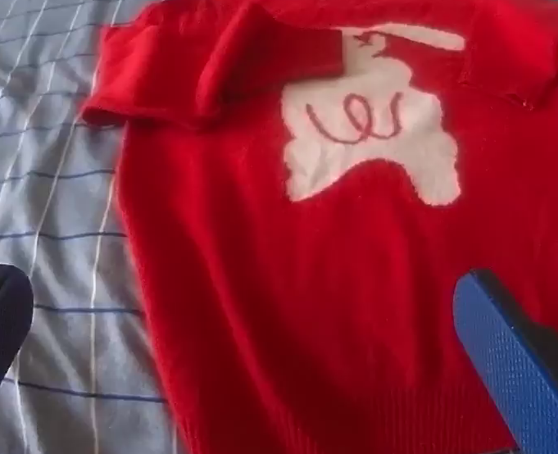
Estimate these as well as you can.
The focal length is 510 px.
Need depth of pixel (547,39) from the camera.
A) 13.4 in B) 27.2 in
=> A
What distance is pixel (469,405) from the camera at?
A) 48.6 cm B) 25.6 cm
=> B
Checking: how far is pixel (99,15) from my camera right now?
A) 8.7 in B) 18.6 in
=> B
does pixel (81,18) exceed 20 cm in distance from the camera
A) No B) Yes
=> B
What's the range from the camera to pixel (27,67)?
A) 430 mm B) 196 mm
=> A
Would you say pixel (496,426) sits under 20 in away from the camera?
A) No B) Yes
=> B
